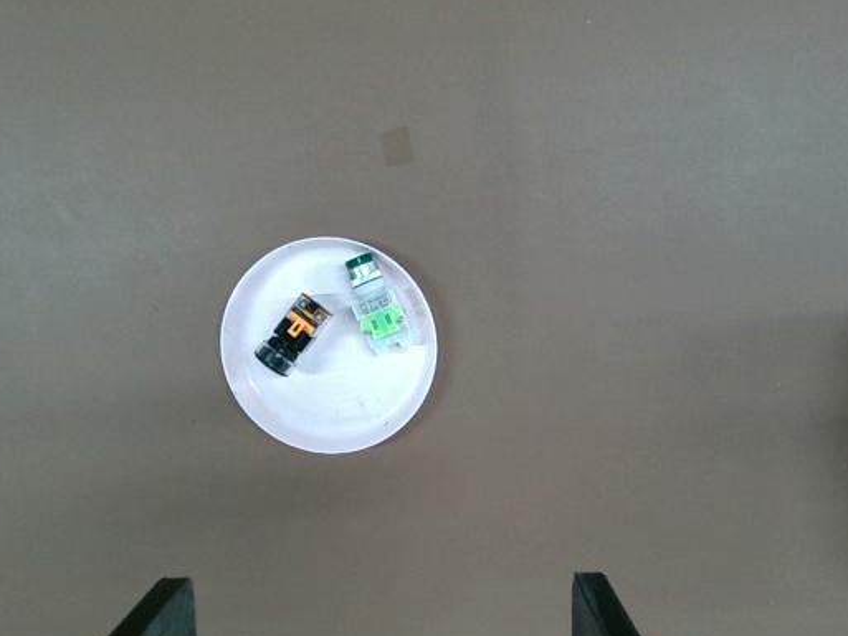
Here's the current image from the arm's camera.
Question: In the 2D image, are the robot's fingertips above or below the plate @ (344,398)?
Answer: Below.

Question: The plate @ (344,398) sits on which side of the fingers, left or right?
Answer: Left.

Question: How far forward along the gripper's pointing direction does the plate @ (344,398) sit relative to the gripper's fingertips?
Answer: ~40.0 centimetres.

